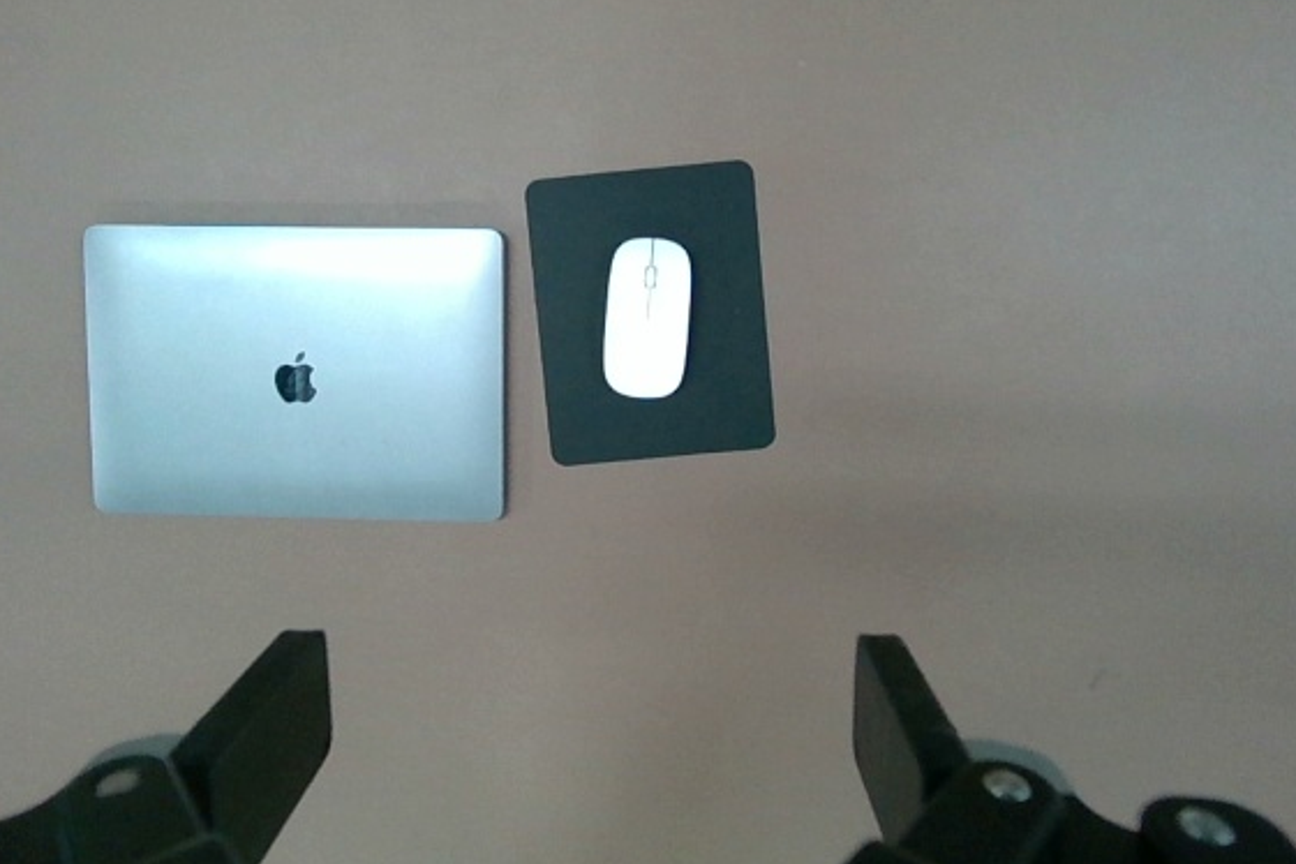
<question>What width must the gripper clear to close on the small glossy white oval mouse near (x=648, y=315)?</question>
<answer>About 2.2 inches</answer>
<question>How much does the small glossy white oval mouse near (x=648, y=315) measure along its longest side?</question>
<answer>About 4.4 inches</answer>
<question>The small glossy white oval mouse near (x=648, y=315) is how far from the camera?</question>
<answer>About 24.5 inches</answer>
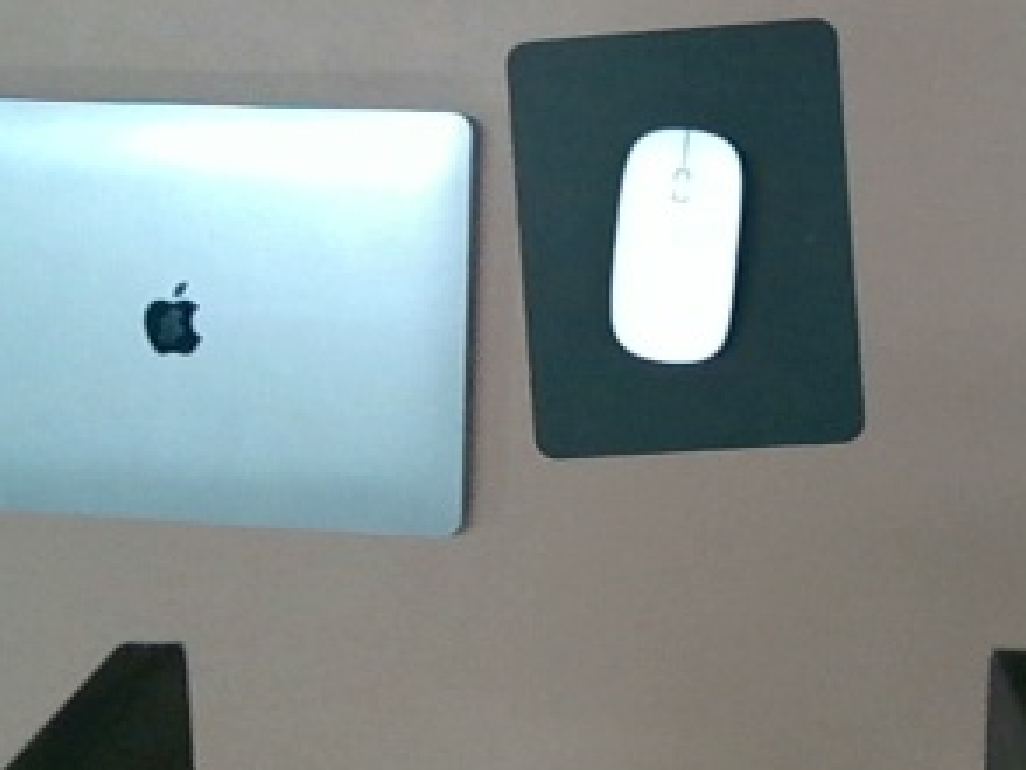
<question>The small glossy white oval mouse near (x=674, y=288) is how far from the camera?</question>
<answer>About 25.5 inches</answer>
